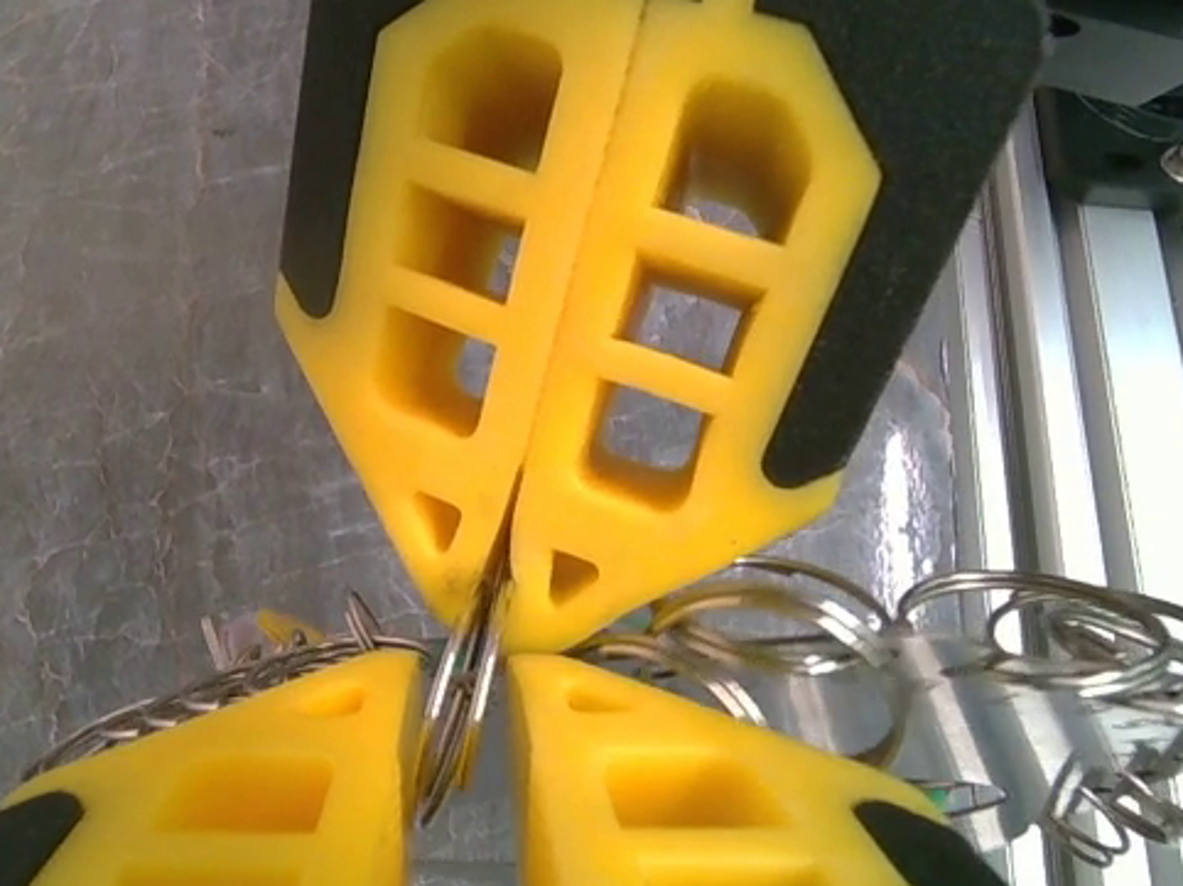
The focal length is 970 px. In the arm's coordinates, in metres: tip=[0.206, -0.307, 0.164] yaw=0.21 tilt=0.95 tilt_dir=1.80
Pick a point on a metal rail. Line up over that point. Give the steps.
Metal rail: at (1127, 357)
Going straight down, the gripper lands at: (464, 693)
Error right in the image: about 0.182 m
Error up in the image: about 0.110 m
Image right, in the arm's axes = (cos(yaw), sin(yaw)) = (cos(0.21), sin(0.21)) = (0.978, 0.208)
Image up, in the arm's axes = (-sin(yaw), cos(yaw)) = (-0.208, 0.978)
Move = error right * image right + error up * image up = 0.182 * (0.978, 0.208) + 0.110 * (-0.208, 0.978) = (0.155, 0.145) m
Goal = tip + move = (0.206, -0.307) + (0.155, 0.145) = (0.361, -0.162) m
Length of the move = sqrt(0.155^2 + 0.145^2) = 0.212 m
Lined up already (within 0.02 m)? 0.212 >= 0.02, so no
